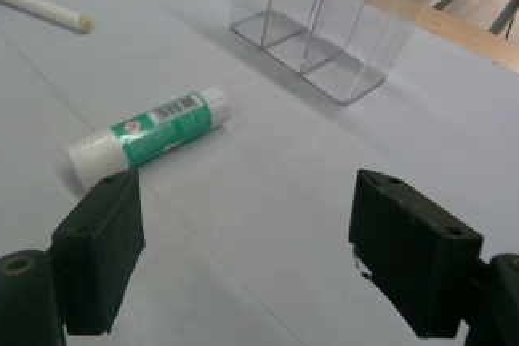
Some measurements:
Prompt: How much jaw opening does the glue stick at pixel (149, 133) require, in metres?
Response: 0.025 metres.

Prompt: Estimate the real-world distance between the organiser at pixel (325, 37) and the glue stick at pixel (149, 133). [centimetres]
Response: 14.0 centimetres.

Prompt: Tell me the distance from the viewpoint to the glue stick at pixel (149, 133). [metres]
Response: 0.189 metres.

